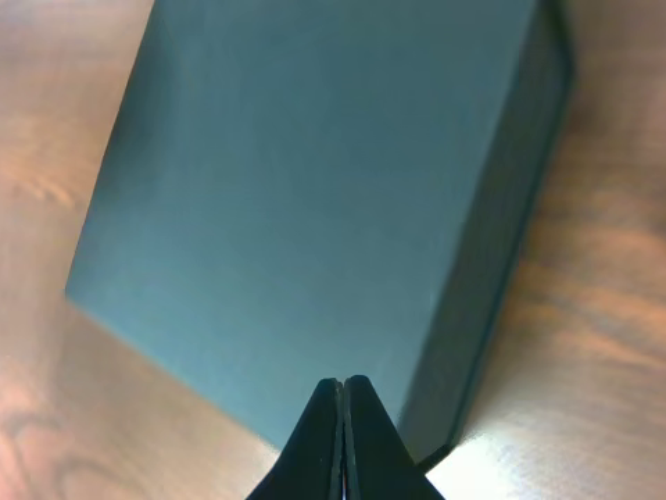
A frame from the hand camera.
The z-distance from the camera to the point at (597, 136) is one hundred ninety millimetres.
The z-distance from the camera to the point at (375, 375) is one hundred forty-one millimetres.
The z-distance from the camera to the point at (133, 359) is three hundred thirty-five millimetres.
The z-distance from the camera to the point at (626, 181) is one hundred eighty-two millimetres.
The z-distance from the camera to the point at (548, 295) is one hundred ninety-two millimetres.
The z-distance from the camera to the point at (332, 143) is one hundred sixty-one millimetres.
